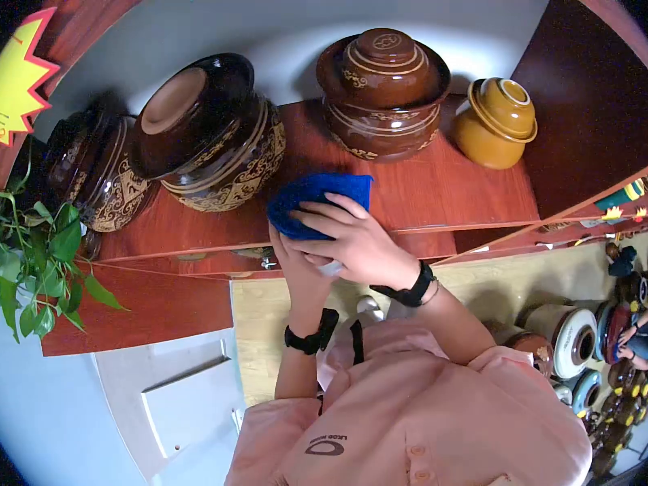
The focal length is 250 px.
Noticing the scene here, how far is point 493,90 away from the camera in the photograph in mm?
255

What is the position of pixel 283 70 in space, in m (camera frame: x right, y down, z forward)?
(-0.076, -0.321, 0.380)

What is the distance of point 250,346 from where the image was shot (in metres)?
1.468

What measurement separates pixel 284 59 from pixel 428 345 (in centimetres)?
60.7

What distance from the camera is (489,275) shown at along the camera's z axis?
4.001 ft

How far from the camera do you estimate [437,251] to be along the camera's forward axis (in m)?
0.815

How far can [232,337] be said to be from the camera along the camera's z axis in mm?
1492

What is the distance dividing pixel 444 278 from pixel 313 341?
1153 mm

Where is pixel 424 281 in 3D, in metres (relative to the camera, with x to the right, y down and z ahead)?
(0.124, 0.048, 0.289)

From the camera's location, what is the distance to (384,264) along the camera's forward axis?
28.5 cm

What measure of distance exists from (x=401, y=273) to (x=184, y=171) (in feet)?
0.902

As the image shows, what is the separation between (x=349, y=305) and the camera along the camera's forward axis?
4.381 ft

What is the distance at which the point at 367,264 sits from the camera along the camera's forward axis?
11.28 inches

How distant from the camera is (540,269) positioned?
43.71 inches

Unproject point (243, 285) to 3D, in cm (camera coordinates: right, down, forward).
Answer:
(-49.8, 25.9, 146.1)
